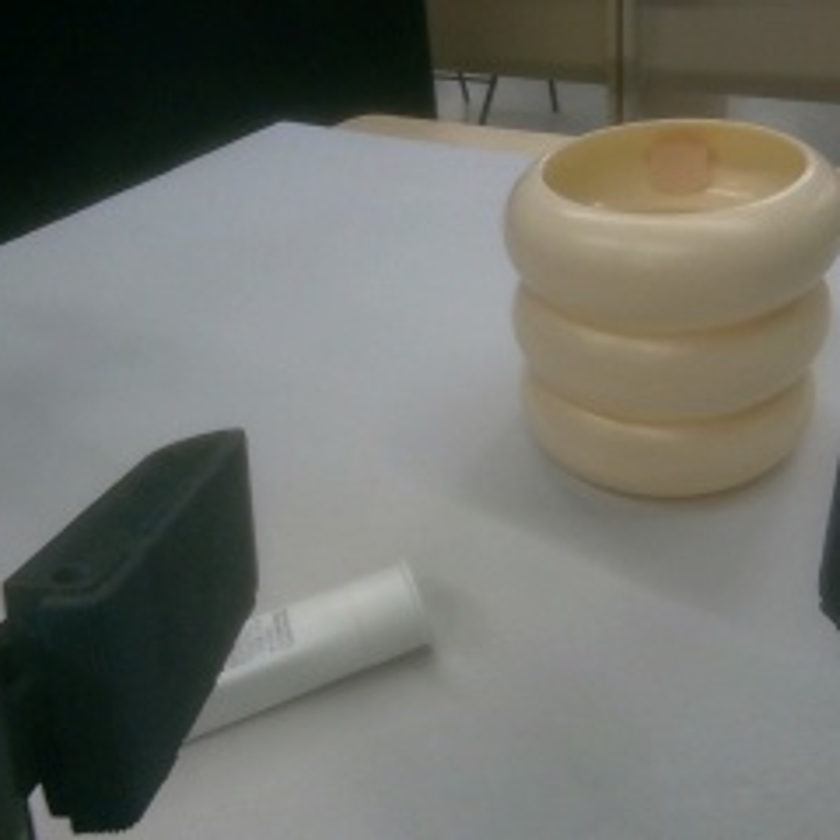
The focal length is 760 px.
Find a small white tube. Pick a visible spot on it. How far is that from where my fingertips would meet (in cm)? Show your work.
Where the fingertips would meet: pixel (527, 463), depth ≈ 11.2 cm
Small white tube: pixel (358, 624), depth ≈ 20.8 cm
Ahead = object depth - fingertip depth = 20.8 - 11.2 = 9.6 cm
Right of the fingertips ≈ -3.9 cm
Down from the fingertips ≈ 5.0 cm
Distance = √(ahead² + right² + down²) = √(9.6² + (-3.9)² + 5.0²) = 11.5 cm
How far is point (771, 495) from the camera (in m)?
0.257
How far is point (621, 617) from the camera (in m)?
0.226
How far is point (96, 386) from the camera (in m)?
0.359
